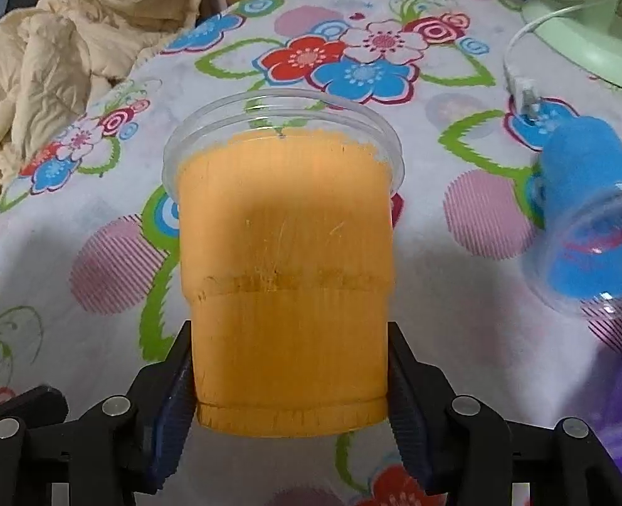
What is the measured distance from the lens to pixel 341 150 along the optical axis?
0.305 ft

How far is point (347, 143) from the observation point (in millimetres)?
95

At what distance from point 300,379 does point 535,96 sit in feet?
0.787

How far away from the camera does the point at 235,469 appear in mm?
137

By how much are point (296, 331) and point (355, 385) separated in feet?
0.064

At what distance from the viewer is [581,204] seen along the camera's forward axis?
0.120 meters

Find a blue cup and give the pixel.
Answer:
(600, 217)

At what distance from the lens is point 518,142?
212 mm

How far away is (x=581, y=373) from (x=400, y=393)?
0.120 meters

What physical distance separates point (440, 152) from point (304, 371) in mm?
171

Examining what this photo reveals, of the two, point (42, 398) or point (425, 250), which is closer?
point (42, 398)

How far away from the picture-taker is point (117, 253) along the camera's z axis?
19.2 centimetres

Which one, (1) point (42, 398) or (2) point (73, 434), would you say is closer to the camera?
(2) point (73, 434)

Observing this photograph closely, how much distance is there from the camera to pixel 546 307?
159 mm

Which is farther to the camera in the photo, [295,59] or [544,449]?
[295,59]

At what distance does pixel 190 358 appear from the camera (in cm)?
9.9

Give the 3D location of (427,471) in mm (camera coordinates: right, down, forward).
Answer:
(24, 45, 67)

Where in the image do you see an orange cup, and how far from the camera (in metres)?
(286, 280), 0.086 metres

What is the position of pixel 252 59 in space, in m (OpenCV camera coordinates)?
(-0.045, -0.152, 0.275)
